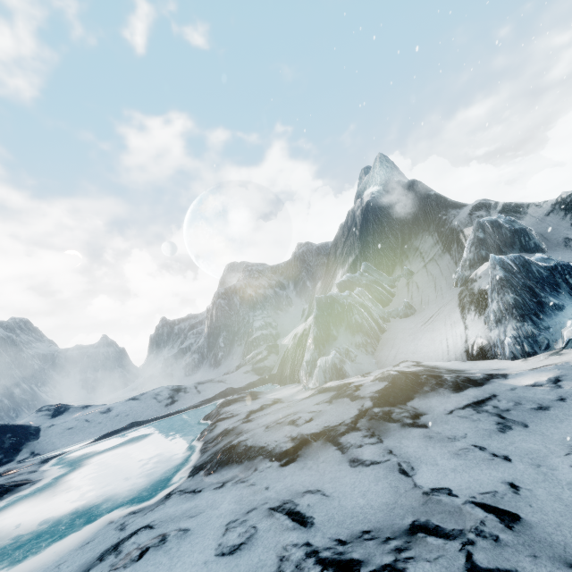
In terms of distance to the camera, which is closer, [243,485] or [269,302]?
[243,485]

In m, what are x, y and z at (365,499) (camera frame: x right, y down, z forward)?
(1.67, 4.46, 5.98)

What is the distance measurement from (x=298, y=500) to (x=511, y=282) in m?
18.1

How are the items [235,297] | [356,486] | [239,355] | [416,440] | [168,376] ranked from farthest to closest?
[235,297], [168,376], [239,355], [416,440], [356,486]

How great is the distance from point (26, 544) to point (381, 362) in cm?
1949

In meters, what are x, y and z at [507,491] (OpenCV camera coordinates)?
(3.93, 3.64, 5.08)

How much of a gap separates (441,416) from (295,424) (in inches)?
202

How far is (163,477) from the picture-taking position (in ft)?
40.8

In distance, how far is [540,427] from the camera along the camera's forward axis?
23.8 feet

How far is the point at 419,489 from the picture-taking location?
5738 millimetres

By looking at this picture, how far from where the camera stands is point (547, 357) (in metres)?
12.5

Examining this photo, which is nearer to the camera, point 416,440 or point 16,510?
point 416,440

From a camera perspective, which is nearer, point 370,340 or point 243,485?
point 243,485

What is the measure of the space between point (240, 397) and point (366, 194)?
1662 inches

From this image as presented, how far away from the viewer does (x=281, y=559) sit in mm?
4684

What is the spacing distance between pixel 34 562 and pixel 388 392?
12.0 meters

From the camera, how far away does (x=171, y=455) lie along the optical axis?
1588 cm

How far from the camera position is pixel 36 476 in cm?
1783

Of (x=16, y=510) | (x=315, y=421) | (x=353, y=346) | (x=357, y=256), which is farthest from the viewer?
(x=357, y=256)

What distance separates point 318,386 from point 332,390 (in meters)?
5.77

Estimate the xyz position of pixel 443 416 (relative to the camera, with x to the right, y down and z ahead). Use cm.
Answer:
(488, 405, 885)

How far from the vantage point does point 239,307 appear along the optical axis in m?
70.7

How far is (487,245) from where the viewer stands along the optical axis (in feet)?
80.7
